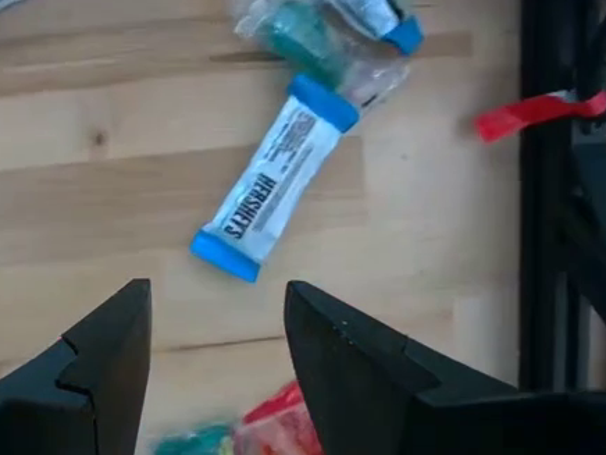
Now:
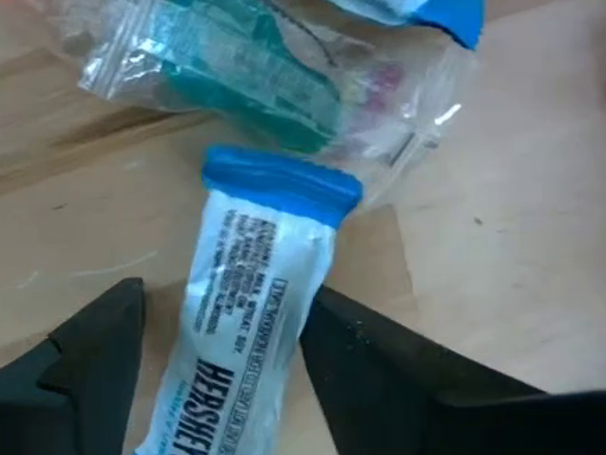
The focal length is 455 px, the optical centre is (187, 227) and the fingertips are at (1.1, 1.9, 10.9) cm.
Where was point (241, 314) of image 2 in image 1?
[289, 155]
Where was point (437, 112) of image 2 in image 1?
[389, 84]
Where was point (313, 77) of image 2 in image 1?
[338, 54]
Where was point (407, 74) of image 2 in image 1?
[378, 63]
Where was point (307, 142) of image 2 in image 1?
[330, 83]
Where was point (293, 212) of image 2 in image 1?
[324, 118]
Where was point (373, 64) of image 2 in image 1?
[363, 55]
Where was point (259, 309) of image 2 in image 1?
[297, 155]
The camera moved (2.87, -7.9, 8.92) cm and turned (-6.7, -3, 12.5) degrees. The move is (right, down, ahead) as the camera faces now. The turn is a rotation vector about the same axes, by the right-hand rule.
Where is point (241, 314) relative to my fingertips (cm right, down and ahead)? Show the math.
In image 1: (289, 155)
Lens distortion: small
Corrected for the turn = (289, 155) rotated by (6.7, 3, -12.5) degrees = (293, 74)
Shift in y = 74 − 314 = -240 px
Pixels from centre = 74 − 227 = -153 px
Depth = (focal length × move down − pixels from centre × move ahead) ÷ shift = (455 × (-7.9) − (-153) × 8.92) ÷ (-240) = (-3594.5 − (-1364.76)) ÷ (-240) = -2229.74 ÷ (-240) = 9.3 cm
Right of the camera = (x − centre x) × depth ÷ focal length = (241 − 187) × 9.3 ÷ 455 = 1.1 cm
Down from the camera = (y − centre y) × depth ÷ focal length = (314 − 227) × 9.3 ÷ 455 = 1.8 cm
Offset = (right, down, depth) − fingertips = (1.1, 1.8, 9.3) − (1.1, 1.9, 10.9) = (0.0, -0.1, -1.6) cm
Between the fingers? yes
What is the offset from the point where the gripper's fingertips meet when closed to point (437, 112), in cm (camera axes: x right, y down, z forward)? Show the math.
In image 1: (389, 84)
Lens distortion: small
Corrected for the turn = (389, 84) rotated by (6.7, 3, -12.5) degrees = (385, -28)
Shift in y = -28 − 112 = -140 px
Pixels from centre = -28 − 227 = -255 px
Depth = (focal length × move down − pixels from centre × move ahead) ÷ shift = (455 × (-7.9) − (-255) × 8.92) ÷ (-140) = (-3594.5 − (-2274.6)) ÷ (-140) = -1319.9 ÷ (-140) = 9.4 cm
Right of the camera = (x − centre x) × depth ÷ focal length = (437 − 187) × 9.4 ÷ 455 = 5.2 cm
Down from the camera = (y − centre y) × depth ÷ focal length = (112 − 227) × 9.4 ÷ 455 = -2.4 cm
Offset = (right, down, depth) − fingertips = (5.2, -2.4, 9.4) − (1.1, 1.9, 10.9) = (4.1, -4.3, -1.5) cm
Between the fingers? no
